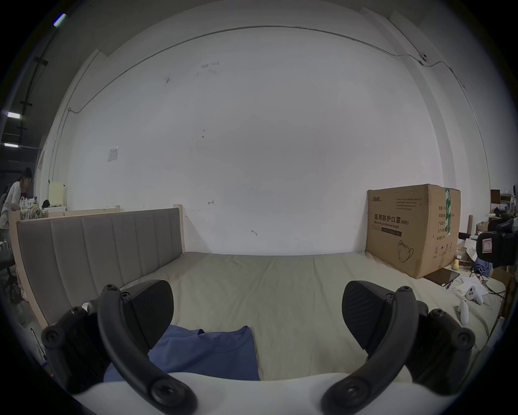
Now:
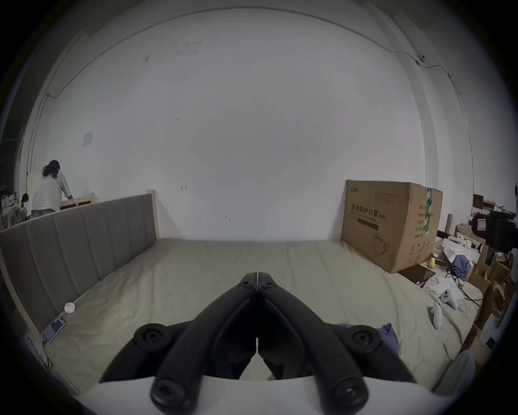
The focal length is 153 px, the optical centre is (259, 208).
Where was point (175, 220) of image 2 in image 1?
[202, 234]
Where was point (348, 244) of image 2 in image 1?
[373, 255]
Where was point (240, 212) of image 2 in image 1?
[266, 226]
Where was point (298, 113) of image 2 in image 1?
[317, 129]
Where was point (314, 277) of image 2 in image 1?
[342, 286]
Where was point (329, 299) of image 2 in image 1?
hidden
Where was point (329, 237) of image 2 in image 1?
[354, 249]
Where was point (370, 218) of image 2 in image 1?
[393, 225]
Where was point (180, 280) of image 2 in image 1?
[207, 289]
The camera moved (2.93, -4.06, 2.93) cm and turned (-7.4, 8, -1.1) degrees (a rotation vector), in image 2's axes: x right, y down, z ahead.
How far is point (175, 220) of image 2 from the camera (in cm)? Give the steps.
Match in image 1: (202, 234)
Lens distortion: too large to triangulate
Depth ≈ 108.0 cm
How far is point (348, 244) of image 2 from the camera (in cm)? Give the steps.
Match in image 1: (373, 255)
Lens distortion: too large to triangulate
Depth ≈ 103.7 cm
